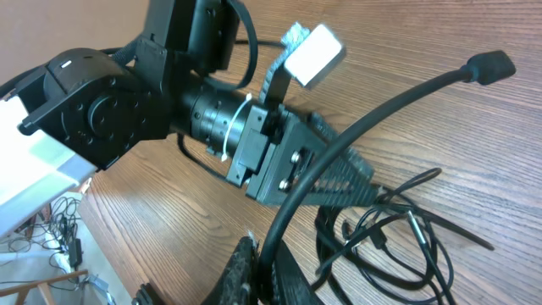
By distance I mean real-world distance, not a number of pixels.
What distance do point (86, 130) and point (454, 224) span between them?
0.407 m

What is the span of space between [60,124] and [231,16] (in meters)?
0.140

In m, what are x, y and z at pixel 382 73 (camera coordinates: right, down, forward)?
(0.184, -0.126, 0.444)

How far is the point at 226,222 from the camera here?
0.527 metres

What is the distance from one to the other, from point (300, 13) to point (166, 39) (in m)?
0.442

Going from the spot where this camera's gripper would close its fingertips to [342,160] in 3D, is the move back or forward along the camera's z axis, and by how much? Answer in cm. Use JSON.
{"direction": "forward", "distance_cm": 9.2}

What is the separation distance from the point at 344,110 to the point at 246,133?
31.2 centimetres

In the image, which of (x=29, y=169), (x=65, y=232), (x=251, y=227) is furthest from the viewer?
(x=65, y=232)

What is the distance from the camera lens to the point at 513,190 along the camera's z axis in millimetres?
326

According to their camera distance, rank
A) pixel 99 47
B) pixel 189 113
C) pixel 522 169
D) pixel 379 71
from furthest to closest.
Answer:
pixel 99 47 > pixel 379 71 > pixel 522 169 > pixel 189 113

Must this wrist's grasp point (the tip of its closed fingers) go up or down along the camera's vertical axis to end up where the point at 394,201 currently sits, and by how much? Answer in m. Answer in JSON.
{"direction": "down", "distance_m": 0.035}

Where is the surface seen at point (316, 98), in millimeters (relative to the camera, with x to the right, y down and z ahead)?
(86, -94, 495)

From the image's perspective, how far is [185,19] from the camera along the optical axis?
7.84 inches

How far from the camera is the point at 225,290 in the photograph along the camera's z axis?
0.200 feet

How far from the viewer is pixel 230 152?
223 millimetres

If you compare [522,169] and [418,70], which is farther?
[418,70]

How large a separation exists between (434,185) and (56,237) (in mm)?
3168

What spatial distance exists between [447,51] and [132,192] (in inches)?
28.58

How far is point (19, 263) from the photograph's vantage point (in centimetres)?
236.0

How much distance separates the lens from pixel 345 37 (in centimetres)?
49.5

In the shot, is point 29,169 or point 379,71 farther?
point 379,71

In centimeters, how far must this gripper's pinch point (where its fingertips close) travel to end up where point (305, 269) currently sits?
37.1

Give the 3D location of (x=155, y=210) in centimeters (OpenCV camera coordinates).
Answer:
(-26.4, 13.9, 63.9)

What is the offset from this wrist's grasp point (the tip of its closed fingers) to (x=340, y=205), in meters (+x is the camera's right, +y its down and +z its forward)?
(0.052, 0.004, 0.101)

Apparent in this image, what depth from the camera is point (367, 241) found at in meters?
0.394

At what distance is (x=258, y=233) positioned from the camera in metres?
0.487

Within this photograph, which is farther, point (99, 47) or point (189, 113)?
point (99, 47)
